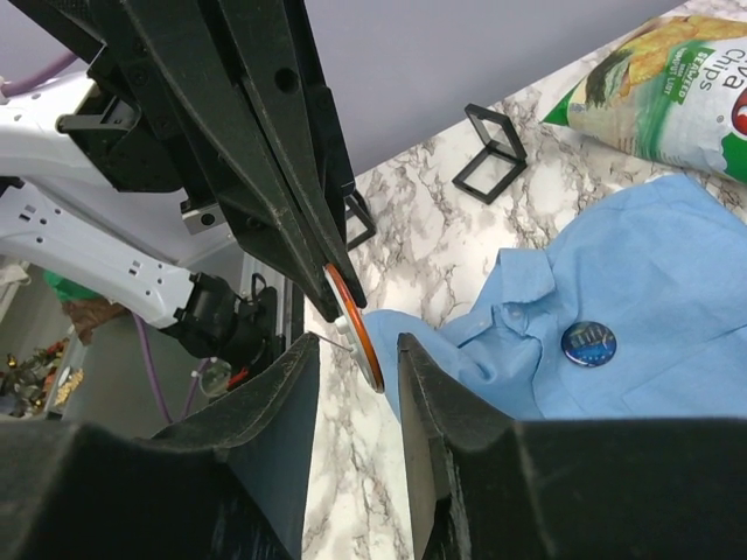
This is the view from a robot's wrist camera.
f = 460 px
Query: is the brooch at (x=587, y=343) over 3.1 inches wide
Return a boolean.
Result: False
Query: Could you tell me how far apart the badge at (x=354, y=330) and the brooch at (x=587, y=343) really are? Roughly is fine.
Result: Approximately 12 inches
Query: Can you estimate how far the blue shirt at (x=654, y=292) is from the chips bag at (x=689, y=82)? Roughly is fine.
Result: Approximately 8 inches
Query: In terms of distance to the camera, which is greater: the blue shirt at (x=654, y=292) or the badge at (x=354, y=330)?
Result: The blue shirt
